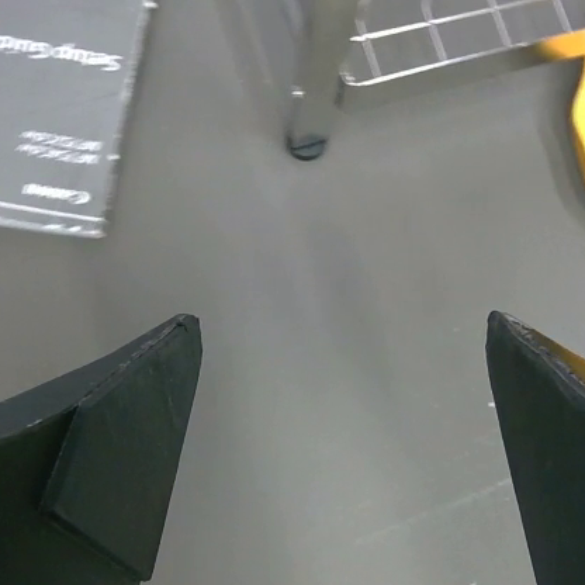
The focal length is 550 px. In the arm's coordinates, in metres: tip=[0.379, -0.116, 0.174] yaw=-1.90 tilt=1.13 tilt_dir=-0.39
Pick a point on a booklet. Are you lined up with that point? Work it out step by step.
Booklet: at (13, 27)
Where the gripper would land if it went straight down: (309, 363)
Gap right in the image ≈ -0.167 m
Gap up in the image ≈ 0.176 m
Image right, in the arm's axes = (cos(yaw), sin(yaw)) = (cos(-1.90), sin(-1.90)) = (-0.323, -0.946)
Image up, in the arm's axes = (-sin(yaw), cos(yaw)) = (0.946, -0.323)
Move = gap right × image right + gap up × image up = -0.167 × (-0.323, -0.946) + 0.176 × (0.946, -0.323) = (0.220, 0.101) m
Target = tip + move = (0.379, -0.116) + (0.220, 0.101) = (0.599, -0.015) m
Length of the move = √(0.220² + 0.101²) = 0.242 m
Lined up (within 0.02 m)? 0.242 ≥ 0.02, so no
